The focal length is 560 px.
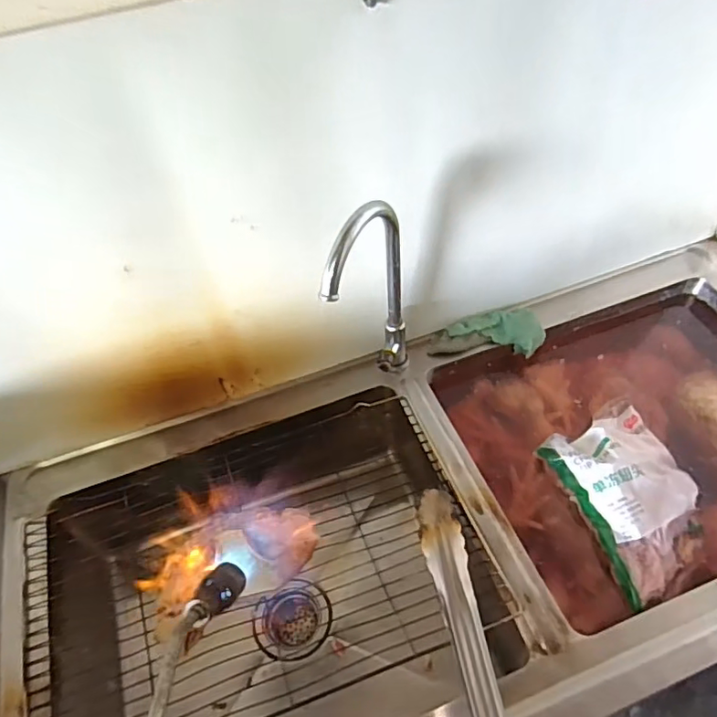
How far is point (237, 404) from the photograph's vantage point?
33.42 inches

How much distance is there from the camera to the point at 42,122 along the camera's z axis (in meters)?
0.554

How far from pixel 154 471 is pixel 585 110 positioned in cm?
74.9

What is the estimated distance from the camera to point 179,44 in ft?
1.782

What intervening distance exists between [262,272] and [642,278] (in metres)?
0.653

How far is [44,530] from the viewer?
2.380ft

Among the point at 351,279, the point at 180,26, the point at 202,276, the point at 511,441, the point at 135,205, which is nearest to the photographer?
the point at 180,26

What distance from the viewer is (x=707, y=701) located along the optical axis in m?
1.213

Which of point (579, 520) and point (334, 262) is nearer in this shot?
point (334, 262)

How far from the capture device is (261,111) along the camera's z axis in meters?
0.592

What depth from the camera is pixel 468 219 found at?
0.771 metres

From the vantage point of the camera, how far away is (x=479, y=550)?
0.660m

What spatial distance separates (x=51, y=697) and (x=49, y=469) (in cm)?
29.9

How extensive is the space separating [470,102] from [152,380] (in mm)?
534

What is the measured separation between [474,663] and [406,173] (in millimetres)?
532

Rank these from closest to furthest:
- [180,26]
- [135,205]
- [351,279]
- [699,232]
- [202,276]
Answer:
[180,26], [135,205], [202,276], [351,279], [699,232]

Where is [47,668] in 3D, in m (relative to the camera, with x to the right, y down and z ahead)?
(-0.351, 0.350, 0.620)

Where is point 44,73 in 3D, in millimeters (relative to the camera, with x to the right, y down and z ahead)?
(-289, -262, 533)

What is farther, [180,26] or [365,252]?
[365,252]

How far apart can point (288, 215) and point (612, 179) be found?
0.492 meters

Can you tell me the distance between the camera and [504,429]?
870 mm

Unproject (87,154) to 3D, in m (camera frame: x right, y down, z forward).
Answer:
(-0.273, -0.204, 0.579)

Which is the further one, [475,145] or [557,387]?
[557,387]
